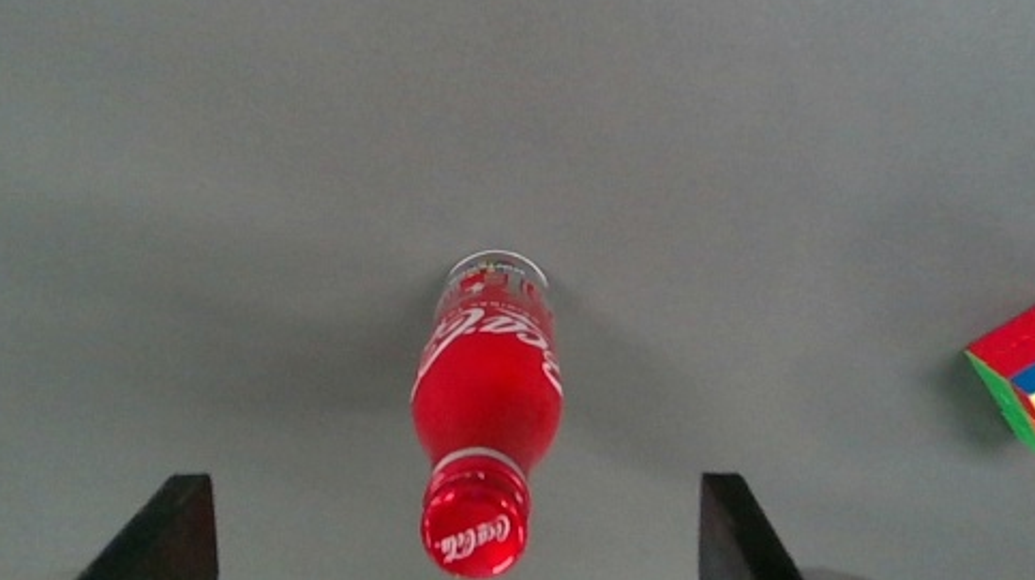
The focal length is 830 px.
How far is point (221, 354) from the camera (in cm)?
39.9
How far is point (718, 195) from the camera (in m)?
0.38
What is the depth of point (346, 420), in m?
0.40
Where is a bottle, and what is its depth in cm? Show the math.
Location: (487, 386)
Edge pixels: (412, 414), (560, 414)
Apparent span = 560 - 412 = 148 px
Real span ≈ 4.9 cm
Distance = focal length * real span / apparent span = 830 * 4.9 / 148 = 27.5 cm
